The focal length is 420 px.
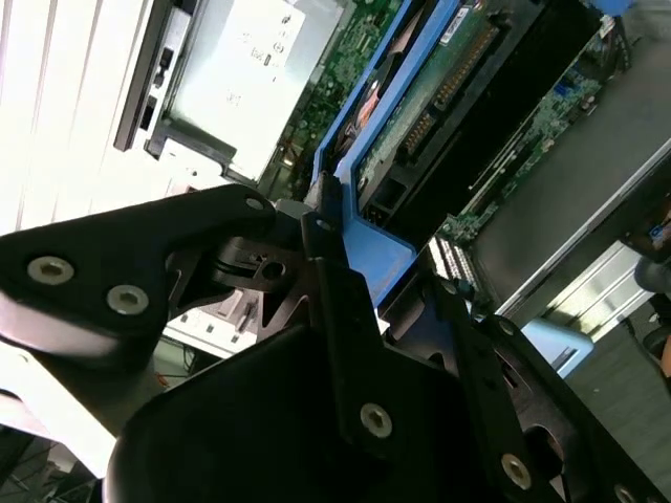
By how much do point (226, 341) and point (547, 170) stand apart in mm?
482

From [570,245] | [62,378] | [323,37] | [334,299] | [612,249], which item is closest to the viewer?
[62,378]

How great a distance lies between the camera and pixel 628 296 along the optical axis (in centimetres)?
55.2

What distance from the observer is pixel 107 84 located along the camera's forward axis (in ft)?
1.42

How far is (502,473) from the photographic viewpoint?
0.223 ft

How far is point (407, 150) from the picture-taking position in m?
0.13

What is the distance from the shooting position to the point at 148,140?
29.5 cm

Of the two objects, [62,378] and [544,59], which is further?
[544,59]

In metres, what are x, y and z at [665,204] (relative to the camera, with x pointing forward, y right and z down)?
(0.467, 0.377, -0.050)

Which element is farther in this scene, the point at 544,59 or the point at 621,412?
the point at 621,412

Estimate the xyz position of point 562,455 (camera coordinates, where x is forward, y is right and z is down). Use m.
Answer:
(0.092, 0.051, 0.046)

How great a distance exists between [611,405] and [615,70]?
198.1 centimetres

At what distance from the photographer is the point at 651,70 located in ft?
1.17

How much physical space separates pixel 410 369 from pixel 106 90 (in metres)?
0.48

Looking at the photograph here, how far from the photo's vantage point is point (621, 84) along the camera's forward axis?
1.254 feet

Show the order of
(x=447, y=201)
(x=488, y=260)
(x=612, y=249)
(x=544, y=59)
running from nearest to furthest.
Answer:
(x=544, y=59) → (x=447, y=201) → (x=488, y=260) → (x=612, y=249)

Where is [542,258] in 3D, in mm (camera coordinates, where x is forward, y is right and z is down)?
(344, 174, 8)

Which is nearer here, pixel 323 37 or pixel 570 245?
pixel 323 37

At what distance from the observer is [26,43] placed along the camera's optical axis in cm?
41.6

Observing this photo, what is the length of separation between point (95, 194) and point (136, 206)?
48.8cm

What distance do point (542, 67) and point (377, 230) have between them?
0.206ft

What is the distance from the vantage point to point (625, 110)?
0.36 m

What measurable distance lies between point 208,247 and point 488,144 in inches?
3.31
